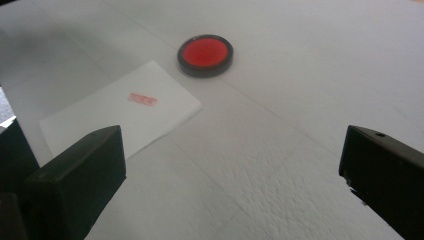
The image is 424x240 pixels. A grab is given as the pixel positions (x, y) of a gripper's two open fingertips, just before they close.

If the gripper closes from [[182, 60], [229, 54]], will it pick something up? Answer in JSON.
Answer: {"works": false, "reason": "too_narrow"}

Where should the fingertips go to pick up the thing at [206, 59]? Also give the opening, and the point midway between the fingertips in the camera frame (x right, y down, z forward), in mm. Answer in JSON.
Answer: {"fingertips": [[170, 62], [241, 53]], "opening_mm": 90, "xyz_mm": [-7, -78, 273]}

